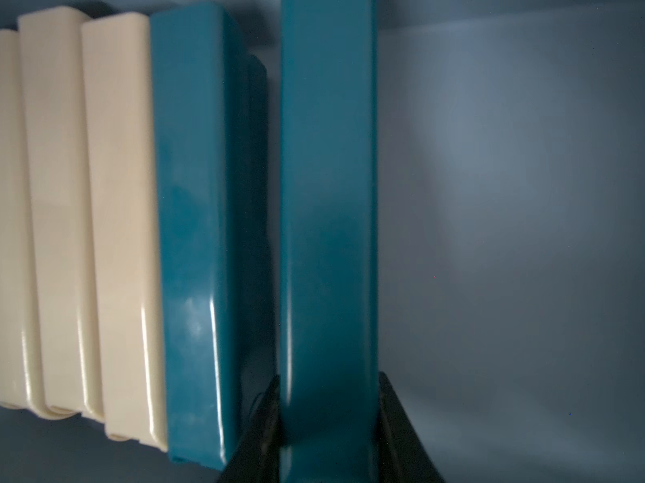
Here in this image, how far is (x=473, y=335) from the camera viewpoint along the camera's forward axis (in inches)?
3.95

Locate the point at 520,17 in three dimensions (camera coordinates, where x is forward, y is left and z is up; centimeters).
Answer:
(9.1, -7.0, 7.3)

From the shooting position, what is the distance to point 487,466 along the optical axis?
101mm

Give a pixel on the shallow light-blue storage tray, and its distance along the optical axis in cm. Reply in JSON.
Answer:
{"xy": [545, 209], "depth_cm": 9.2}

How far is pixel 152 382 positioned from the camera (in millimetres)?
96

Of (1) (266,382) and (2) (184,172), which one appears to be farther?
(1) (266,382)

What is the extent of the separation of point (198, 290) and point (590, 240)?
133mm

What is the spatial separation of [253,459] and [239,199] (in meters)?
0.067

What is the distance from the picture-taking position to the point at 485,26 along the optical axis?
94mm

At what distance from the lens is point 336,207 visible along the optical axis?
7.3cm

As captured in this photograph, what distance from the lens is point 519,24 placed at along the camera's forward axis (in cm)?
9.2

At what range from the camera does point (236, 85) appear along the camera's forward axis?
8.8 cm

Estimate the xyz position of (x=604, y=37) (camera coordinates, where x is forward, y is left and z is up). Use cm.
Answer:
(8.6, -9.5, 6.4)

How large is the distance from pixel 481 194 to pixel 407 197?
26mm

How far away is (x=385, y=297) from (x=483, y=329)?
0.037 meters

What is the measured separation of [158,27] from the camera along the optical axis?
87 millimetres
